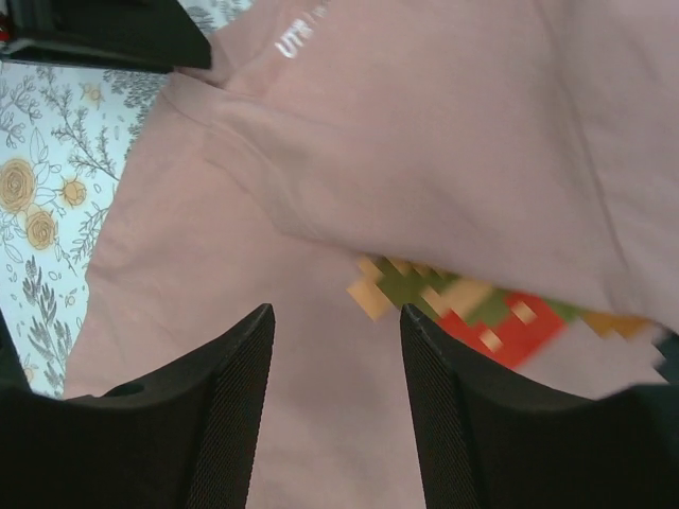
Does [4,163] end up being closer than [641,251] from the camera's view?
No

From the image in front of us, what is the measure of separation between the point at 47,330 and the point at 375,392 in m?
0.234

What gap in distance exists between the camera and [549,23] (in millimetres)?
196

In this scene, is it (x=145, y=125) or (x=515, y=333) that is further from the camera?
(x=145, y=125)

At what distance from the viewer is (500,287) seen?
20.2cm

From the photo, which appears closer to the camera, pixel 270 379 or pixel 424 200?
pixel 424 200

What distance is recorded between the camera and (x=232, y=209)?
24.5 cm

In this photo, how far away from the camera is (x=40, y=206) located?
29.0cm

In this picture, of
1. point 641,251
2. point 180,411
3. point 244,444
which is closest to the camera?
point 180,411

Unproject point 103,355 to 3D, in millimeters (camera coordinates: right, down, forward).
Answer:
(-154, 63, 270)

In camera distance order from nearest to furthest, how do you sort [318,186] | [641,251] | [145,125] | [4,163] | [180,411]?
[180,411], [641,251], [318,186], [145,125], [4,163]

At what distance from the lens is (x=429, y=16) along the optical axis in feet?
0.696

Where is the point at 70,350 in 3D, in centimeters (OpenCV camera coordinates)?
(-18.3, 6.2, 28.0)

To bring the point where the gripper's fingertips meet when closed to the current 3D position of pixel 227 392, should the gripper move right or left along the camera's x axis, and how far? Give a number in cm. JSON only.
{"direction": "left", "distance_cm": 2.3}

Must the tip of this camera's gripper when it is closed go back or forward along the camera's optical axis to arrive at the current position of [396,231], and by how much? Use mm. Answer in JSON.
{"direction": "forward", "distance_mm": 67}

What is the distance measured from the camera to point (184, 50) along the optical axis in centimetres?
19.7

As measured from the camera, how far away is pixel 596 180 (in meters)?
0.190

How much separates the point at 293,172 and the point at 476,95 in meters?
0.103

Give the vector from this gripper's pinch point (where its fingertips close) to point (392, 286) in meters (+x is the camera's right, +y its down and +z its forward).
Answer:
(0.028, -0.005, 0.068)

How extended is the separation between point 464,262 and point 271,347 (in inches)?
4.37

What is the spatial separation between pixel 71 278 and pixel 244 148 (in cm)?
15.4

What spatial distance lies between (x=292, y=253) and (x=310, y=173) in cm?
4.6

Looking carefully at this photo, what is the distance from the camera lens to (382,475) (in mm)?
218

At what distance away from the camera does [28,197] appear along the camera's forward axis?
0.965 feet

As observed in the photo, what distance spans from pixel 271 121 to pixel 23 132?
197 mm

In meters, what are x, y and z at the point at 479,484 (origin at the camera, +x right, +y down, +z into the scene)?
(0.022, 0.036, 0.066)

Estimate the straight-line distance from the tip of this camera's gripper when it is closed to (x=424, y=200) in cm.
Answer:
9.1
